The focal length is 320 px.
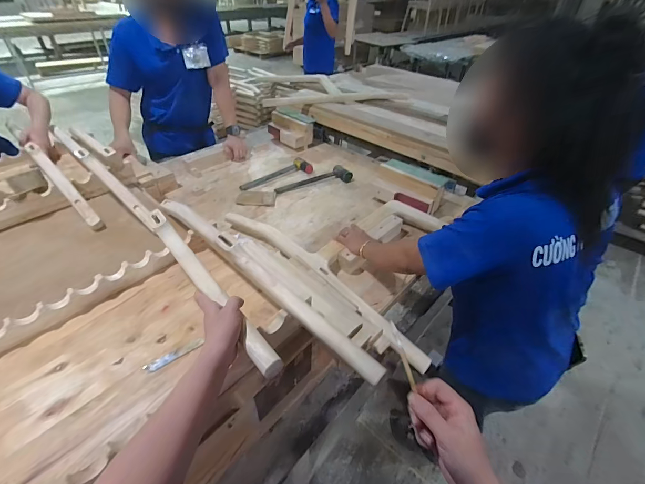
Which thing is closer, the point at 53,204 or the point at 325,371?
the point at 325,371

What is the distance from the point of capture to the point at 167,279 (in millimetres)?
691

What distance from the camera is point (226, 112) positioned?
4.665 ft

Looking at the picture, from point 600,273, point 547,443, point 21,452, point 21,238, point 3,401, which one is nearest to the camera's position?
point 21,452

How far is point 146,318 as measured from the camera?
2.058 feet

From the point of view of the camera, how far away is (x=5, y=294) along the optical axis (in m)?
0.710

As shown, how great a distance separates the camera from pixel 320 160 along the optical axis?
4.832 feet

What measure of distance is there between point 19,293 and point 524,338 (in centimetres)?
109.9

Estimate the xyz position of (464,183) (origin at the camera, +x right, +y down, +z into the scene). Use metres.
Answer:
(0.579, -0.238, 1.296)

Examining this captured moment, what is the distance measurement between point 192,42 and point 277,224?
31.83 inches

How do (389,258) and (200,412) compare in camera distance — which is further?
(389,258)

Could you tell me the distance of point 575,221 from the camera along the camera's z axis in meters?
0.518

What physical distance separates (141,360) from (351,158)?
121.8 centimetres

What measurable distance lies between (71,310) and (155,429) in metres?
0.419

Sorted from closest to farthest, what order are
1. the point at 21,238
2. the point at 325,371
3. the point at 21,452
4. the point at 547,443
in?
the point at 21,452
the point at 325,371
the point at 21,238
the point at 547,443

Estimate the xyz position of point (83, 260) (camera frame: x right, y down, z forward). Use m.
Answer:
(-0.596, 0.045, 0.797)

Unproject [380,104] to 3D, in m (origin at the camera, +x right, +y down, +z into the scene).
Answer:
(0.293, -0.690, 1.601)

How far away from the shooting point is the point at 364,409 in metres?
1.330

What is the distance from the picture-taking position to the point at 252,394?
574 millimetres

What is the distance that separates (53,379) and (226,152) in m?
1.125

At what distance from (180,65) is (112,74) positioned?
10.55 inches

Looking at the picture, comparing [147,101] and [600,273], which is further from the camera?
[600,273]

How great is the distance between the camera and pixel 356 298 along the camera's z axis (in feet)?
2.703
